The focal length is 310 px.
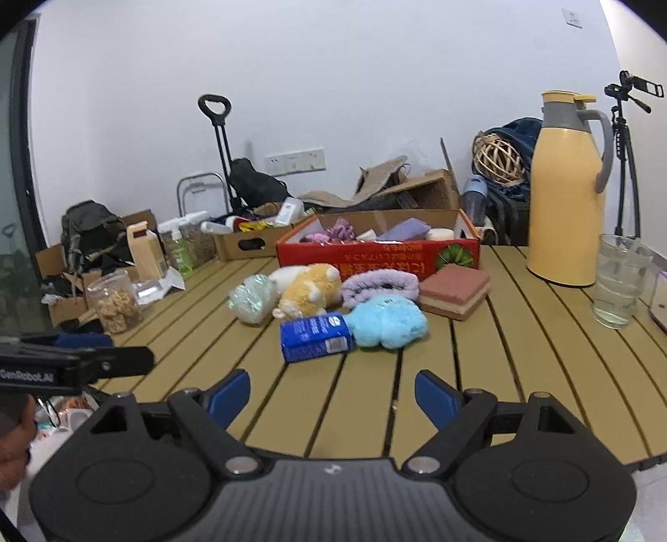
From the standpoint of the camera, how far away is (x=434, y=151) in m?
1.016

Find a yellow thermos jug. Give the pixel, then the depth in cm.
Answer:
(567, 200), 34.4 cm

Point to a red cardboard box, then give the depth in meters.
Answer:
(375,254), 0.463 meters

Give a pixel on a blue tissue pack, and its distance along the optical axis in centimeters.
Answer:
[315, 338], 31.9 centimeters

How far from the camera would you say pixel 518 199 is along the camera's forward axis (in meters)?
0.816

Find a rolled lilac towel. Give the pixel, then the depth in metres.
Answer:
[382,284], 0.385 metres

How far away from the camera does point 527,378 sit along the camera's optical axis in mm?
249

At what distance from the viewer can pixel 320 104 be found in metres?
1.033

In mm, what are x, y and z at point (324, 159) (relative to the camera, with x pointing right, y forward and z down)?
(-41, 1138, -556)

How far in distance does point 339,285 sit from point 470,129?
94.3 centimetres

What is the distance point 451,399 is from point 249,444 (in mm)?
190

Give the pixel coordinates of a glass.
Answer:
(618, 284)

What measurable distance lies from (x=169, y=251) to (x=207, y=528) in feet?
2.462

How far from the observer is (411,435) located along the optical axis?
221 millimetres

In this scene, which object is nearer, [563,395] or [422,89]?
[563,395]

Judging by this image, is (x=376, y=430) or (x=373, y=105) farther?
(x=373, y=105)

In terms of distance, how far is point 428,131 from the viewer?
989 millimetres

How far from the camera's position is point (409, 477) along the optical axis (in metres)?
0.050

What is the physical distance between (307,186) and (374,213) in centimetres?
64.2

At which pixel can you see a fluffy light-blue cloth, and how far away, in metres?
(385,321), 0.326 metres

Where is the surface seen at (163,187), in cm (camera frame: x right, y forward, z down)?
(-86.5, 132.2, -57.4)

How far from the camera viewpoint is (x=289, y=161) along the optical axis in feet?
3.834

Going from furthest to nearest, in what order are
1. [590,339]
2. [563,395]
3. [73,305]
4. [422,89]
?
1. [73,305]
2. [422,89]
3. [590,339]
4. [563,395]
